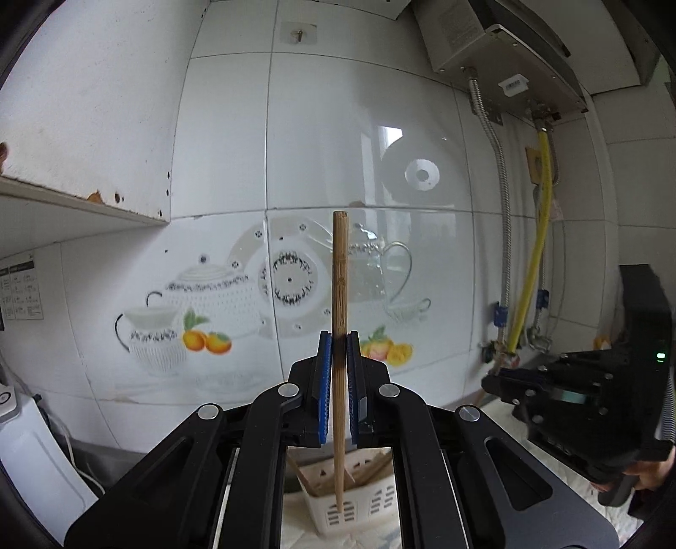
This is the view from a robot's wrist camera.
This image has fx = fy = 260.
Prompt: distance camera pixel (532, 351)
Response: About 50.4 cm from the camera.

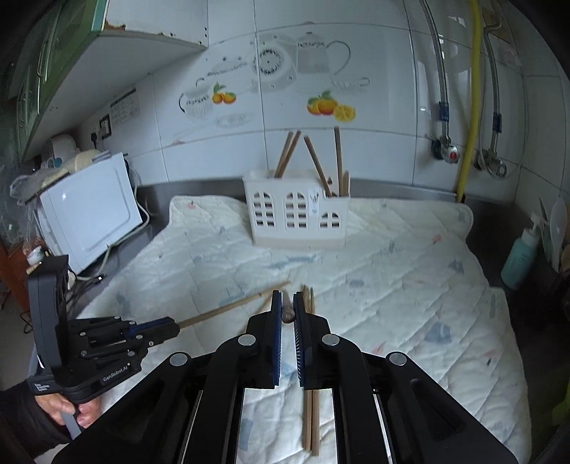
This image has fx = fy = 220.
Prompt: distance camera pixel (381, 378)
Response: About 6.3 cm from the camera.

